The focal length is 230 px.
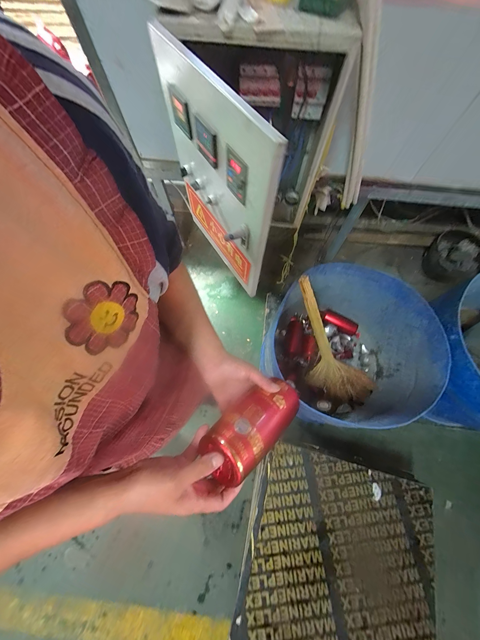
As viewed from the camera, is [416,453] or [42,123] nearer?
[42,123]

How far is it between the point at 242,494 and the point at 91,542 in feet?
2.148

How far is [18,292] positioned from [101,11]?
83.5cm

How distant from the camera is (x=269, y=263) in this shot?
133.6cm

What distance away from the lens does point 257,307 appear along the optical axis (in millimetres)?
1381

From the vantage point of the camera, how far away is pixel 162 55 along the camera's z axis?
43.9 cm

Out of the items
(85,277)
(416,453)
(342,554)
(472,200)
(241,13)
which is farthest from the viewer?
(416,453)

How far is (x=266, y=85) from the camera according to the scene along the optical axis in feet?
1.860

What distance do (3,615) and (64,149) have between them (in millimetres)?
1715

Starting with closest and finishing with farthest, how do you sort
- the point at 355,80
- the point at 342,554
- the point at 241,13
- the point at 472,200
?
1. the point at 241,13
2. the point at 355,80
3. the point at 342,554
4. the point at 472,200

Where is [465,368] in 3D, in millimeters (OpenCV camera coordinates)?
(732, 159, 752)

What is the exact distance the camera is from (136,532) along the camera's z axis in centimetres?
102.9

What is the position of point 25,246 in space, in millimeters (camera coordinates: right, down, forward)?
(-123, -42, 132)

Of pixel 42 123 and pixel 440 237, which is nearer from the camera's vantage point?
pixel 42 123

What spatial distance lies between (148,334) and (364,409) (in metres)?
1.075

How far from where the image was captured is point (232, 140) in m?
0.401

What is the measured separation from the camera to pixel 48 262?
144mm

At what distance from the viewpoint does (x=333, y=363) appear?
1008 mm

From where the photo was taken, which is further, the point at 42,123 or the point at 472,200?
the point at 472,200

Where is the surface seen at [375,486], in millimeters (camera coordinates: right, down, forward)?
(506, 622, 863)

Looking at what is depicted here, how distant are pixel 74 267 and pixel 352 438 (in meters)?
1.355

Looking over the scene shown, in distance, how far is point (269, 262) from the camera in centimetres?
132.8

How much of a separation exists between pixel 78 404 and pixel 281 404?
10.51 inches
